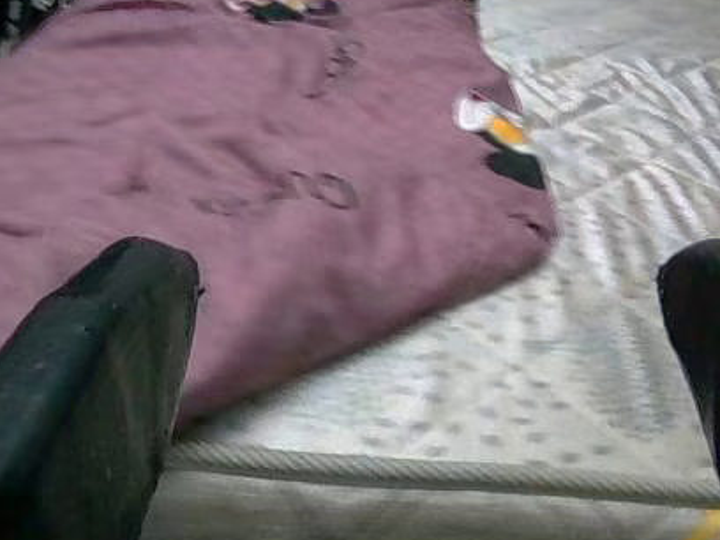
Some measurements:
The camera depth at the mattress at column 662, row 140 is 0.638 meters.
The mattress at column 662, row 140 lies at a distance from the blanket at column 258, row 105 of about 0.362 meters.
Between point column 36, row 187 and the blanket at column 258, row 105, the one closer to the camera is point column 36, row 187.
The segment joining point column 427, row 168 and point column 36, row 187 has a length of 0.256 meters.
In this photo, of point column 228, row 161 and point column 427, row 168, the one closer to the camera is point column 228, row 161.
In the real scene, point column 272, row 514 and point column 180, row 482 are separated by 0.042 meters, point to point.
